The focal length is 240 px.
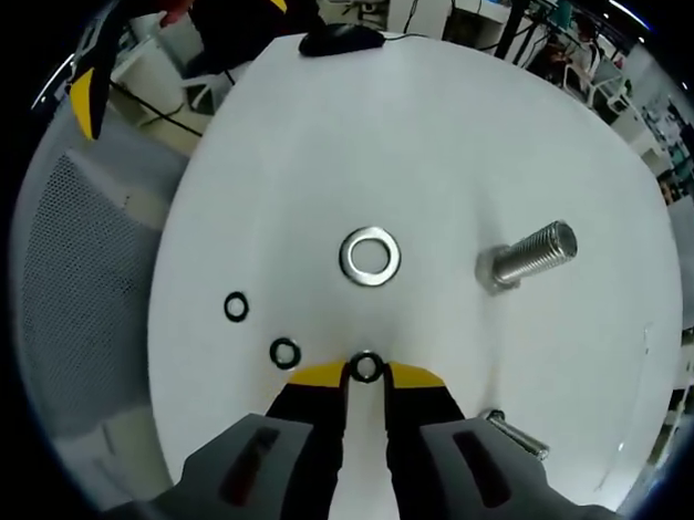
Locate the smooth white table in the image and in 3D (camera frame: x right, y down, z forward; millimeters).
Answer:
[325, 125], at (-17, -106, 164)

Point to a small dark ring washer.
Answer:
(366, 367)

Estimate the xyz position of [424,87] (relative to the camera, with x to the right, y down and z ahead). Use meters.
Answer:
(0.074, -0.171, 0.177)

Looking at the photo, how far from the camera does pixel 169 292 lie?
13.4 cm

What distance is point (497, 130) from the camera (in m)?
0.162

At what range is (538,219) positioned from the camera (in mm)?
137

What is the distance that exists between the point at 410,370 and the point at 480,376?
6.1 cm

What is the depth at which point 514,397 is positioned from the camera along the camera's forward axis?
105 millimetres

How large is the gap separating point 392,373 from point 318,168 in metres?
0.133

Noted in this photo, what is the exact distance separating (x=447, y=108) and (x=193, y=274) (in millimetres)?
248

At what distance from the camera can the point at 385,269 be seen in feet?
0.431

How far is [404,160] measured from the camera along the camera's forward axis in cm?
15.1

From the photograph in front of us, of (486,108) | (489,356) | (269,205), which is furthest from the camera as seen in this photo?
(486,108)

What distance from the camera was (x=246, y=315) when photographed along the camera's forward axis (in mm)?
128

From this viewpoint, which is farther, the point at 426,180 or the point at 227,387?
the point at 426,180

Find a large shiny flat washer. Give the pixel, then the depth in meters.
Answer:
(371, 257), 0.134 meters

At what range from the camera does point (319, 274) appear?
133 millimetres

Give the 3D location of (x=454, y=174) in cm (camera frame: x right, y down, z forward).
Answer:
(7.6, -6.2, 14.8)

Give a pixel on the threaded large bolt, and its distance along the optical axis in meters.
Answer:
(531,257), 0.083 meters

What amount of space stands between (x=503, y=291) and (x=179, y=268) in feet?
0.722

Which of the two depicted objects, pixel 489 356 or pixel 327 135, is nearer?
pixel 489 356
